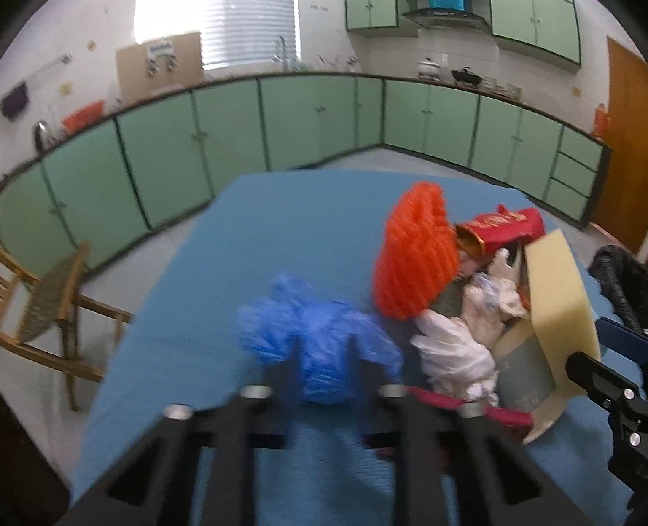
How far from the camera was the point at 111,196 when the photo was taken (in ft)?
3.134

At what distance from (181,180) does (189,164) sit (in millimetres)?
100

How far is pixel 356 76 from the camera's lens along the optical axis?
1723mm

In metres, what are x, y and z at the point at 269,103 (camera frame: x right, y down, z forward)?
(-0.337, -1.003, 1.382)

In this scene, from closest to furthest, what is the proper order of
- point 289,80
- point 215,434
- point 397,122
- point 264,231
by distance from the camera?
point 215,434, point 264,231, point 289,80, point 397,122

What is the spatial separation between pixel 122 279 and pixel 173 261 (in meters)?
1.096

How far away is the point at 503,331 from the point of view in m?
0.136

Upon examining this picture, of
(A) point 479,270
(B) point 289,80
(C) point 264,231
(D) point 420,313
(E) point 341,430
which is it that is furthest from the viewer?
(B) point 289,80

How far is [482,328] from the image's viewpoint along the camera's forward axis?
137 mm

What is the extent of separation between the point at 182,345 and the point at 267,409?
0.146 metres

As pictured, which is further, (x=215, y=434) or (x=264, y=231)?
(x=264, y=231)

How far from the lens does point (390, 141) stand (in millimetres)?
2305

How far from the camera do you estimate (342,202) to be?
35.4 cm

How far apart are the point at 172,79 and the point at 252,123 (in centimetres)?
60.7

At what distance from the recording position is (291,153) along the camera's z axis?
1701mm

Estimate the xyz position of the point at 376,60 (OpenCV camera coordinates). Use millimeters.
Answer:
(604, -2343, 2273)

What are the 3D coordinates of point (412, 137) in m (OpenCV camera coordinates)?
(0.812, -1.173, 2.106)

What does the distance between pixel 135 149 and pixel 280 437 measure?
1.434 metres

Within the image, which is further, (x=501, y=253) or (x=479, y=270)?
(x=479, y=270)

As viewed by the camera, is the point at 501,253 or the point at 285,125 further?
the point at 285,125

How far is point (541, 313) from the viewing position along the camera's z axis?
9.5 cm

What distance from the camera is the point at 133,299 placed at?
2.928 feet

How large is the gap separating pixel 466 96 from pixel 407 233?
7.249 ft
